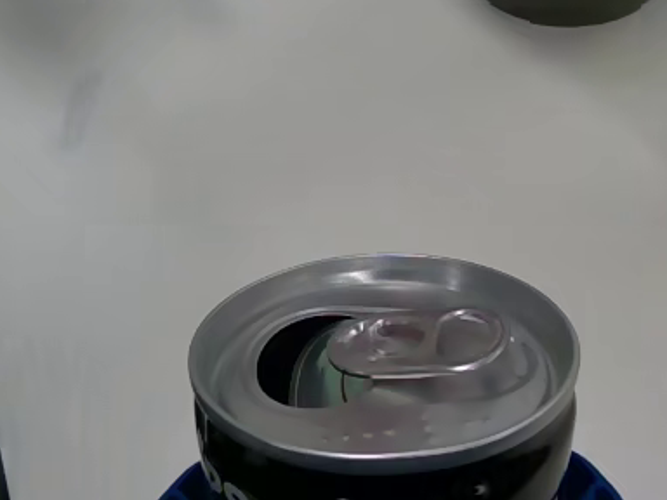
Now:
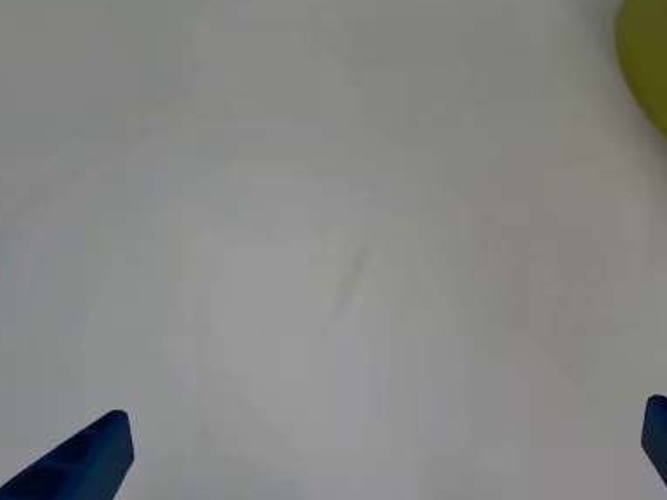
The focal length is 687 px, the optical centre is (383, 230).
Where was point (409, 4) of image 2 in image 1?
[531, 209]
